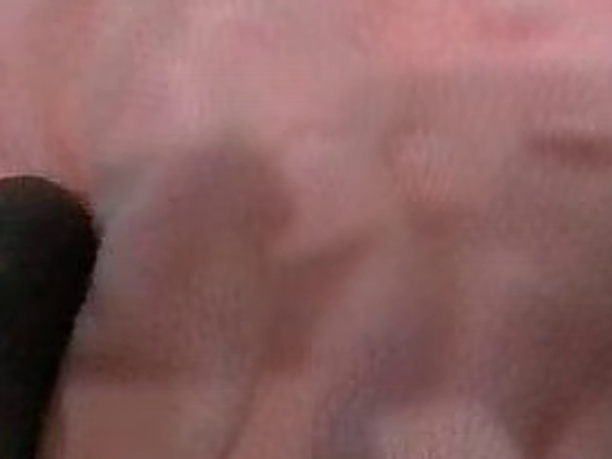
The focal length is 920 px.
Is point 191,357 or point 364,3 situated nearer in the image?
point 191,357

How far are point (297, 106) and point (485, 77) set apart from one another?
0.03m

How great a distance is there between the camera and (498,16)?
118mm

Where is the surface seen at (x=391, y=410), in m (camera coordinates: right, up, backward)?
(0.008, -0.018, -0.090)

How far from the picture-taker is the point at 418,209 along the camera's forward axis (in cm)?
10.1

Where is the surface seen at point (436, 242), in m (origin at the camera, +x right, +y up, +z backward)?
(0.014, -0.001, -0.100)

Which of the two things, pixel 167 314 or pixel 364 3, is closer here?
pixel 167 314

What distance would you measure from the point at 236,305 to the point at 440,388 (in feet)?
0.07

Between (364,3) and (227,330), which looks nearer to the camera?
(227,330)

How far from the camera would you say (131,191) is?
9.9 centimetres

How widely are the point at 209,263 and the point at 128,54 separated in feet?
0.10

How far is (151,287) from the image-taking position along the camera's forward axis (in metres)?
0.09

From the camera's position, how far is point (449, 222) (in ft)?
0.33

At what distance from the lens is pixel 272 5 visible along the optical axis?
0.11 m

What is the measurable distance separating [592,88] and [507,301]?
34mm

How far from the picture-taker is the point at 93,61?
10.8 cm

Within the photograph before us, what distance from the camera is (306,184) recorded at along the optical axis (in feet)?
0.32

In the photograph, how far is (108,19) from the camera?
11.2 centimetres

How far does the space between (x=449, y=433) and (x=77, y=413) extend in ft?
0.12

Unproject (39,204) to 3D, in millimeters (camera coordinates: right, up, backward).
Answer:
(-27, 3, -94)
